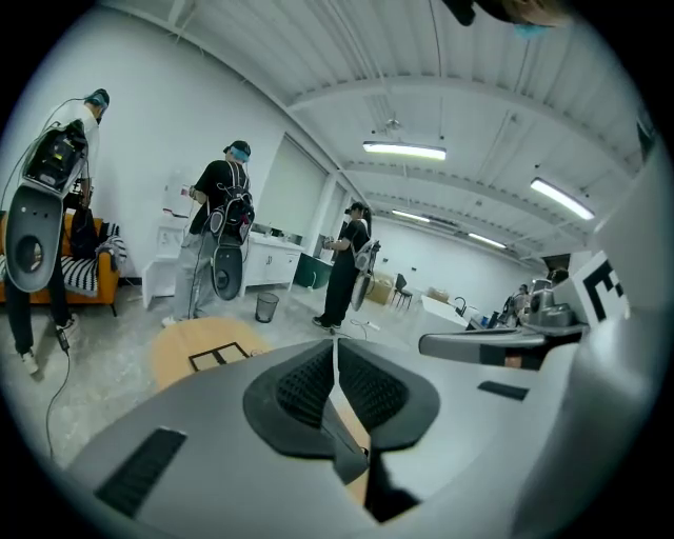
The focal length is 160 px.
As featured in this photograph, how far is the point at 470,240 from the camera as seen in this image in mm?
3850

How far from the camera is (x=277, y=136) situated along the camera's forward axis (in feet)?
5.92

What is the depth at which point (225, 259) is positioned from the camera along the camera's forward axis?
41.93 inches

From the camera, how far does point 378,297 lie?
3462 mm

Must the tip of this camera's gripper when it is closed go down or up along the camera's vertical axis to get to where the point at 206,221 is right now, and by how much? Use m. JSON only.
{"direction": "up", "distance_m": 0.361}

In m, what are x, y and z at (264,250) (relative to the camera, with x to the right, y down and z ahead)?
(-0.880, -0.206, 1.864)

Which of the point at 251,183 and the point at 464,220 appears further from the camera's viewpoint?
the point at 464,220

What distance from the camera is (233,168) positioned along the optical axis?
0.91 m

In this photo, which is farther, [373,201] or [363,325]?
[373,201]

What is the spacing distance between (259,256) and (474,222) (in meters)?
4.64

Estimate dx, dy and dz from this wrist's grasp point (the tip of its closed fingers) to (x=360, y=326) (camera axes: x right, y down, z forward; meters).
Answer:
(0.324, 0.758, 1.930)

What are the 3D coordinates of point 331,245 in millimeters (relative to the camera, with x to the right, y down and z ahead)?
(-49, -216, 1624)

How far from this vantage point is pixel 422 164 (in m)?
2.21

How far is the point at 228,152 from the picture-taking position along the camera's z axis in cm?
94.9

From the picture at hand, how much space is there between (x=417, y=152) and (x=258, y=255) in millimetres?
2332

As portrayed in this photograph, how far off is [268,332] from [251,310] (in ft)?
1.33

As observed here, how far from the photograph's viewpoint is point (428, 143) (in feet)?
5.48

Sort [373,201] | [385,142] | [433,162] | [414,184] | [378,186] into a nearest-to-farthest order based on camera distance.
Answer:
[385,142]
[433,162]
[414,184]
[378,186]
[373,201]

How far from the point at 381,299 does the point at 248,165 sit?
3.43 meters

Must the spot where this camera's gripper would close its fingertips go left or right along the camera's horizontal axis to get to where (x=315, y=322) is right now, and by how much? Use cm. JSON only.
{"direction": "left", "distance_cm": 24.7}

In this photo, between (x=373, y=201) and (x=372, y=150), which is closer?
(x=372, y=150)

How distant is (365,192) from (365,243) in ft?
11.11

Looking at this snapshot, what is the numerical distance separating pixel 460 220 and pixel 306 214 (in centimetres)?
370.9

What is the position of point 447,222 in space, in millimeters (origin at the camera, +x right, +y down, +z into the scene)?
(3142, -1248, 3877)

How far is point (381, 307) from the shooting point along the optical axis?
3111mm

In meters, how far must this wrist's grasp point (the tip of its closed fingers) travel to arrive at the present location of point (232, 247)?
1.27

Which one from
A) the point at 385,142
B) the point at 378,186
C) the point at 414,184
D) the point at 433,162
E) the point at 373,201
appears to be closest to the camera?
the point at 385,142
